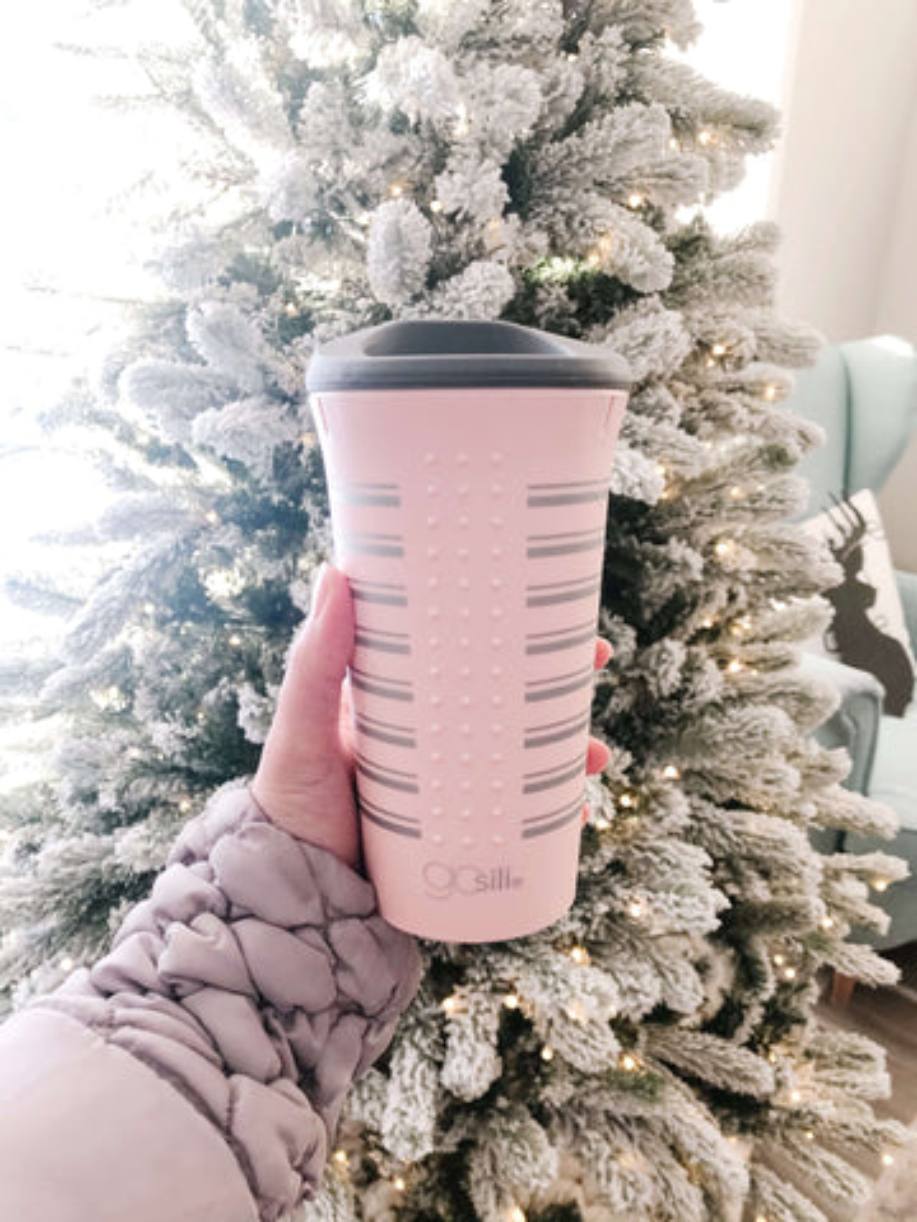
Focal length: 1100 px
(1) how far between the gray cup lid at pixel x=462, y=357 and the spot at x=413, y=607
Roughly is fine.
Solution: 3 inches
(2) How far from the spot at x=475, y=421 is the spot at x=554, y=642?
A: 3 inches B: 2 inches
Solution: A
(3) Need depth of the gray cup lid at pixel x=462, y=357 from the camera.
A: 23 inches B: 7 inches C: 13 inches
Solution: C
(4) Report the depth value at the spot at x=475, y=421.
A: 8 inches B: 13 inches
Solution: B
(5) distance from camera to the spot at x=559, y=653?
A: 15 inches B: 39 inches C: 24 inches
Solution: A
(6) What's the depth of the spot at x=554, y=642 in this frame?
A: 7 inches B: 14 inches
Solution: B
